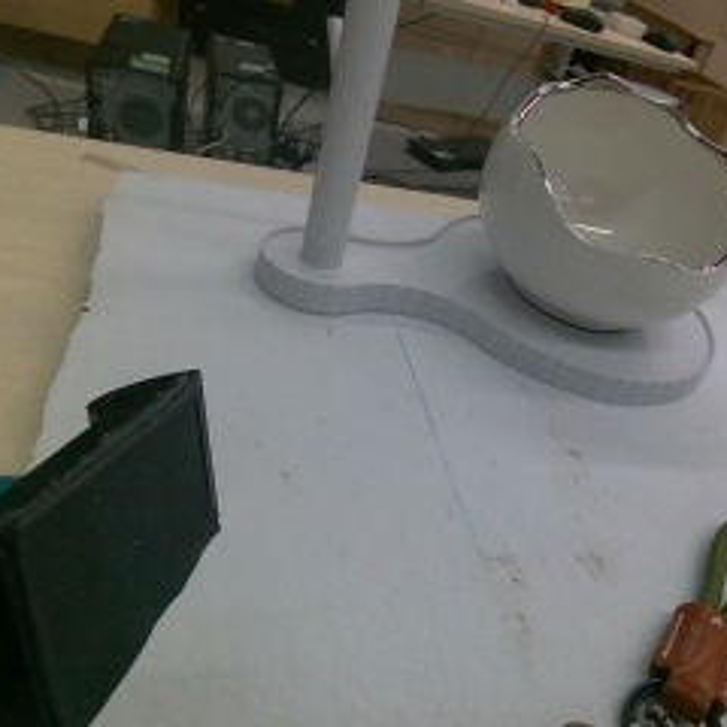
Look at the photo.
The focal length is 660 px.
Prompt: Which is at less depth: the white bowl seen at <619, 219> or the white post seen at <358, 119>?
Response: Closer: the white post

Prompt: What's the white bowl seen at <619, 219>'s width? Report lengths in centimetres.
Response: 12.6 cm, roughly.

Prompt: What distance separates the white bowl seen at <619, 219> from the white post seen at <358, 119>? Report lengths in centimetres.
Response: Roughly 17.1 cm.

